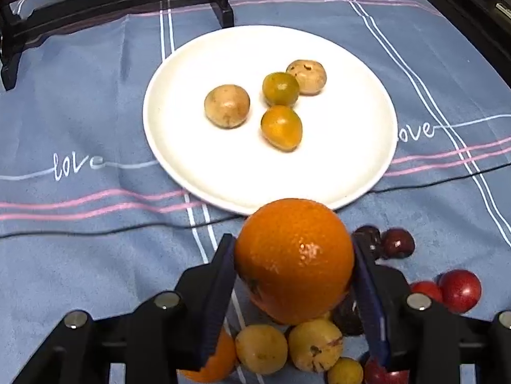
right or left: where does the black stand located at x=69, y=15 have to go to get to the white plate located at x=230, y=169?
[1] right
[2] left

1

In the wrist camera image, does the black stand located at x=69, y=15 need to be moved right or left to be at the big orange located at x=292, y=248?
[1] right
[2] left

1

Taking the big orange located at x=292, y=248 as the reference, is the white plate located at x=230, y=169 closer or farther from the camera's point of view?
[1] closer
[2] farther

2

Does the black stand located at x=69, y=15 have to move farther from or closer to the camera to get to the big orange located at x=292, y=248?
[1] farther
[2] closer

2

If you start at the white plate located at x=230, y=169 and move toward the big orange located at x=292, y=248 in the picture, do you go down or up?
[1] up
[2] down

2

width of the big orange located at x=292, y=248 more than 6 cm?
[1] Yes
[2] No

2

